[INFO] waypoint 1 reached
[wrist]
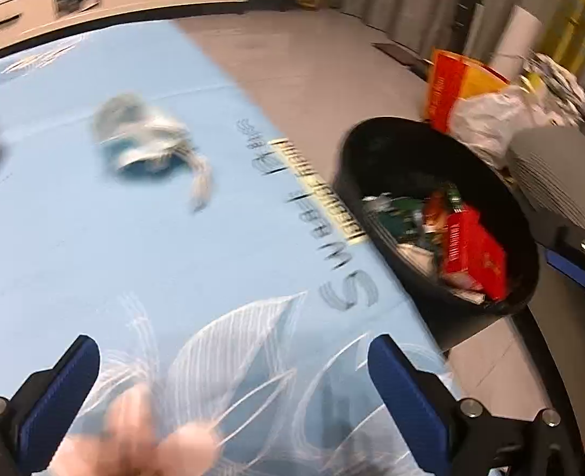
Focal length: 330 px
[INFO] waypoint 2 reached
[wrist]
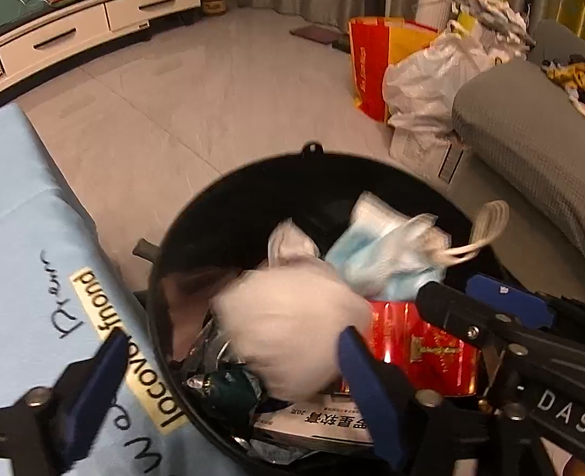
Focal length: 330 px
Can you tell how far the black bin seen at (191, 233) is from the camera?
Close to 19.3 cm.
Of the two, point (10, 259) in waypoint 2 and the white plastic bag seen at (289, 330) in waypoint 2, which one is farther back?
Point (10, 259) in waypoint 2, it's more distant.
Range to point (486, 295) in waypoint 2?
It's about 16.2 cm away.
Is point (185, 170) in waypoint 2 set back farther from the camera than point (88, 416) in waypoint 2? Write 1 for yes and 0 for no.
1
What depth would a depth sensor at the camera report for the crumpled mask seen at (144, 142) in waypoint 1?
Somewhere near 19.3 cm.
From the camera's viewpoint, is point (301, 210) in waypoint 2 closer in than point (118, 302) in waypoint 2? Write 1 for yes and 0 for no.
0
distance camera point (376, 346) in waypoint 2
It's roughly 17.9 cm from the lens.
